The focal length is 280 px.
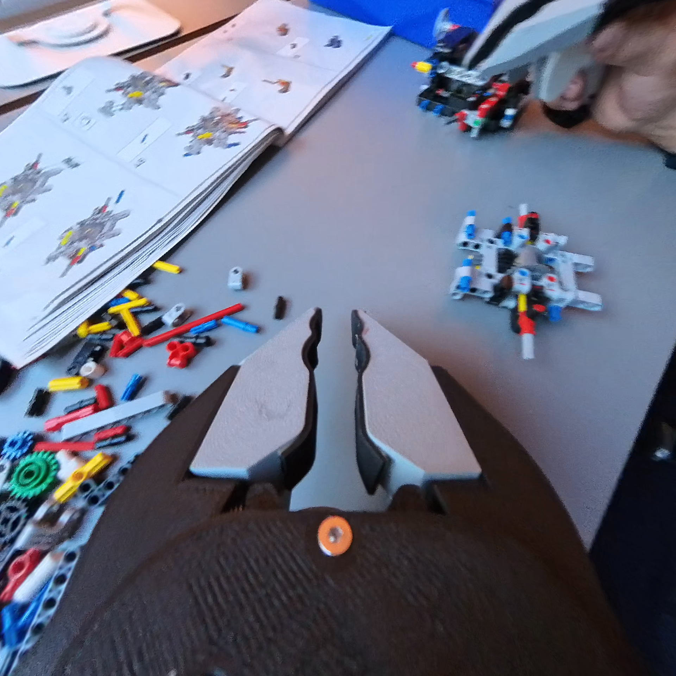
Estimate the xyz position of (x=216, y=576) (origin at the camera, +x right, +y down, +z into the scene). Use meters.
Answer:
(-0.019, 0.038, 0.045)

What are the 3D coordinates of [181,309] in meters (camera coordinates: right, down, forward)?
(-0.102, -0.018, 0.184)

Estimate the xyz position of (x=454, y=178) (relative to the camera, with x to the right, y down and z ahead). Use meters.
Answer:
(0.102, -0.140, 0.249)

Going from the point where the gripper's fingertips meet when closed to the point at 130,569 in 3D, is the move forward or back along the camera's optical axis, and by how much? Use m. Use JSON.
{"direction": "back", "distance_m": 0.104}

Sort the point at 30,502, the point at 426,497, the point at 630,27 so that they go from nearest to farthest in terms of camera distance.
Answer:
the point at 426,497
the point at 30,502
the point at 630,27

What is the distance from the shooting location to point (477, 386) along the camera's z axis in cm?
17.0

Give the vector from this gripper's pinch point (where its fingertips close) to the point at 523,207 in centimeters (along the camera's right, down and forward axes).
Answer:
(14.2, -8.5, 6.5)

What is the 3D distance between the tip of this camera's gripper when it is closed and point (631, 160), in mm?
325

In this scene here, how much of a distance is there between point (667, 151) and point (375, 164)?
268 mm

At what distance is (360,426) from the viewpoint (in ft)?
0.248

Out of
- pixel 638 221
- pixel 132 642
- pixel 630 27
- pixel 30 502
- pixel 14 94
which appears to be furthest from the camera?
pixel 14 94

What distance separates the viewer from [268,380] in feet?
0.290

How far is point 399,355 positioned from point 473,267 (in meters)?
0.130

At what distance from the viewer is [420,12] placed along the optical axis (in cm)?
33.1

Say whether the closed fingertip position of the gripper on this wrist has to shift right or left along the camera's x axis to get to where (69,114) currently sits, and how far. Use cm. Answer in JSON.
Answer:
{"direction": "left", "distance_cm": 23.8}

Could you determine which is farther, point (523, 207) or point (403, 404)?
point (523, 207)

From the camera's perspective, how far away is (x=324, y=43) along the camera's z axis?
13.65 inches

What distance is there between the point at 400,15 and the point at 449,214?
316 millimetres

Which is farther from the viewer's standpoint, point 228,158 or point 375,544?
point 228,158

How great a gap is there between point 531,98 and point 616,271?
0.754 feet

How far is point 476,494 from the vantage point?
0.197 feet

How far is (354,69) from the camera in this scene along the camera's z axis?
323mm

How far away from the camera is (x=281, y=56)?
330mm

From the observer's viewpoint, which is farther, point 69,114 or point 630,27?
point 69,114

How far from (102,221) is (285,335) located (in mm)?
209

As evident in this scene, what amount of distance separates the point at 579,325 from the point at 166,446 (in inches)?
9.31

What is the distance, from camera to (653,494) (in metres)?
0.179
